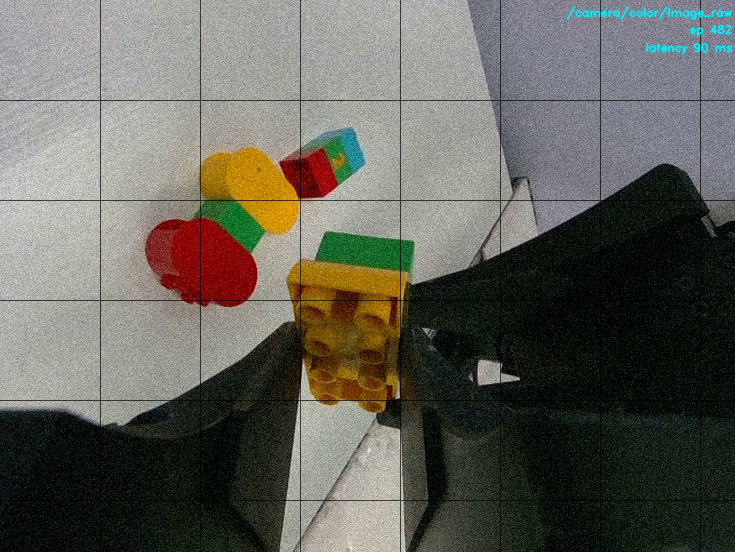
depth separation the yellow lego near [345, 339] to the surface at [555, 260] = 0.036 m.
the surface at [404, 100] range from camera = 0.448 m.
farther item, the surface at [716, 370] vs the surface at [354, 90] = The surface at [354, 90].
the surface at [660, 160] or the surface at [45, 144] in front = The surface at [45, 144].
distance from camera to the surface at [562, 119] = 0.619 m.
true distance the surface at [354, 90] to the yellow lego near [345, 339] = 0.319 m.
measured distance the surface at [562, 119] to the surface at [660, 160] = 0.139 m.
